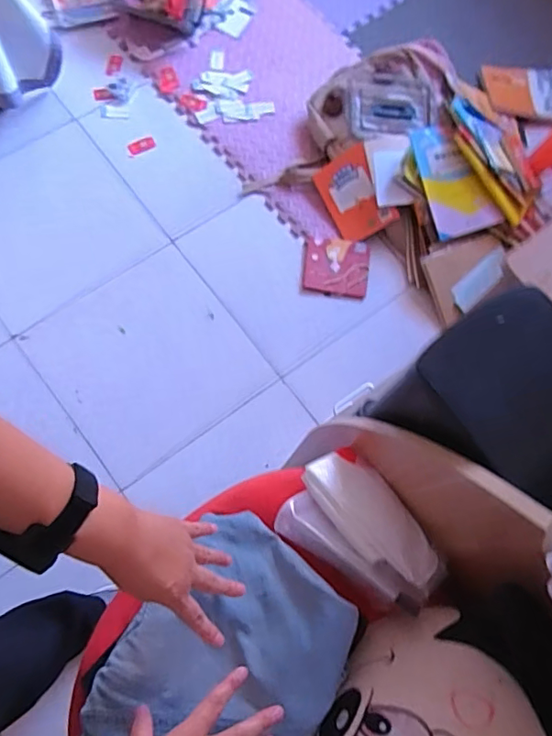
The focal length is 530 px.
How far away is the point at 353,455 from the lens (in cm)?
75.7

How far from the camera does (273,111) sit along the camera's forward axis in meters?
1.815

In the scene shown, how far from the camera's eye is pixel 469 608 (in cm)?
66.2

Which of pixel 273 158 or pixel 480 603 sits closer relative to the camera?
pixel 480 603

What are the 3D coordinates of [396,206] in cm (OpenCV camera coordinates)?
(34.7, -45.7, 159.9)

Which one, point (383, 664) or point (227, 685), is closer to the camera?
point (227, 685)

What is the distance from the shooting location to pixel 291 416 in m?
1.443

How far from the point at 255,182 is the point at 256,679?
1464mm

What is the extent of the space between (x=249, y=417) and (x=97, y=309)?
53.8 centimetres

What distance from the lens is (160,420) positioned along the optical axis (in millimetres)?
1473

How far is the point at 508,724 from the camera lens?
46.0cm

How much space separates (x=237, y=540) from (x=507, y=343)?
0.390m

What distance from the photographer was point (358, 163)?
5.283 ft

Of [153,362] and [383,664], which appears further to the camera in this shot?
[153,362]

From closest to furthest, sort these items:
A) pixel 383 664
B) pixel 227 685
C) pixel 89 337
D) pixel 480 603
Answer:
pixel 227 685, pixel 383 664, pixel 480 603, pixel 89 337

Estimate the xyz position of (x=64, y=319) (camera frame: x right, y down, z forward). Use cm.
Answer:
(-60.4, -12.8, 149.9)

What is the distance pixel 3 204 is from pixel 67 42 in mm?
661

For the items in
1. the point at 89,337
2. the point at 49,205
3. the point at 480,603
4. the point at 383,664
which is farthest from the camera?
the point at 49,205

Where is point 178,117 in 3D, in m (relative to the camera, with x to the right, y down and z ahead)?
(-0.321, -0.796, 1.782)

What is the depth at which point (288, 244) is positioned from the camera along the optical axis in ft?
5.362

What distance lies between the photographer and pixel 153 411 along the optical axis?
1.479 metres

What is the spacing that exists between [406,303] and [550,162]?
0.633 meters

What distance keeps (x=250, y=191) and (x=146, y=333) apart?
56.5 centimetres
